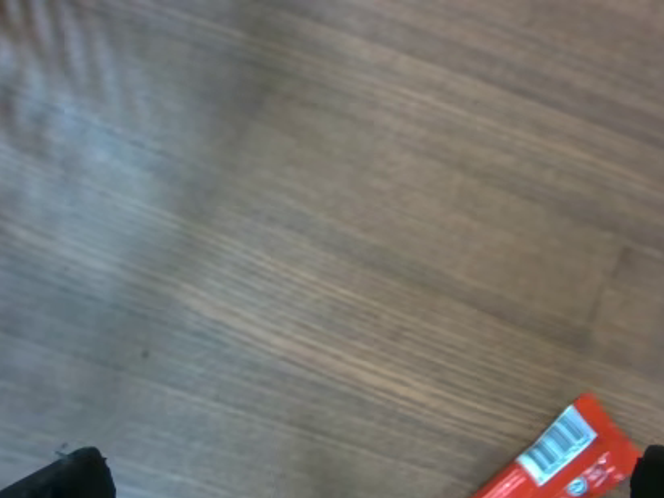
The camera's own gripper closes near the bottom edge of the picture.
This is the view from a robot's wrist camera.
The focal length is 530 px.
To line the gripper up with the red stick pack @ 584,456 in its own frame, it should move 8.5 centimetres right and 8.2 centimetres down.
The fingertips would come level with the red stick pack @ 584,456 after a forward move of 9.1 centimetres.
